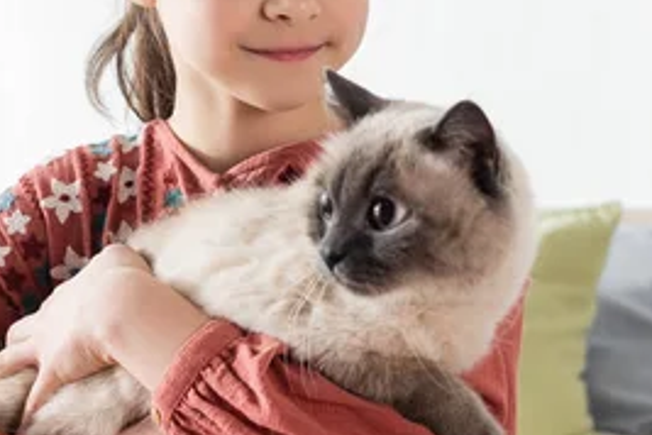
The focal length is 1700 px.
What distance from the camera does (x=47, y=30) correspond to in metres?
3.86

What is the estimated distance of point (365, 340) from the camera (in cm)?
122

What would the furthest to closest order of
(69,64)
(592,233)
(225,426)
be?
(69,64), (592,233), (225,426)

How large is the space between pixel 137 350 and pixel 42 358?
11cm

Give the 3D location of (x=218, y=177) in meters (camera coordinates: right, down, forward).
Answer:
(-0.09, -0.03, 1.45)

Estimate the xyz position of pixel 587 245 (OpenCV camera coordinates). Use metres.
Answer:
(0.46, 0.05, 3.00)

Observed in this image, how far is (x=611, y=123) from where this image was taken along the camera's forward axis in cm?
342

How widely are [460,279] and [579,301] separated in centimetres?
177

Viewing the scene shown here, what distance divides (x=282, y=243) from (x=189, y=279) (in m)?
0.08

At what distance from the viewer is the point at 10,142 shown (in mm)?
3893

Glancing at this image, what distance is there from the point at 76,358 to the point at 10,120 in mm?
2669

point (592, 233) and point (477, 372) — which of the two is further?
point (592, 233)

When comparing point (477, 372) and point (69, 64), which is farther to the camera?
point (69, 64)

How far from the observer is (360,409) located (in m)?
1.18

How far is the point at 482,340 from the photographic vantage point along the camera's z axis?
1282mm

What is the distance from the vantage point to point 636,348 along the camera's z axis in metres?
3.02

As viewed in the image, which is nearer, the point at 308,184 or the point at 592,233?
the point at 308,184

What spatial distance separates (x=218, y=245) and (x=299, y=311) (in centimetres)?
10

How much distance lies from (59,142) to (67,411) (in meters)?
2.58

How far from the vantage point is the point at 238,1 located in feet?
4.57

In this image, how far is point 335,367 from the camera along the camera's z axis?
1215mm

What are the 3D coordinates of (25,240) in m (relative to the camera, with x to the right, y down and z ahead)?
(-0.26, 0.02, 1.46)

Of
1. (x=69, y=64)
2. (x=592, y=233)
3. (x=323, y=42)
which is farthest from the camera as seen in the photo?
(x=69, y=64)
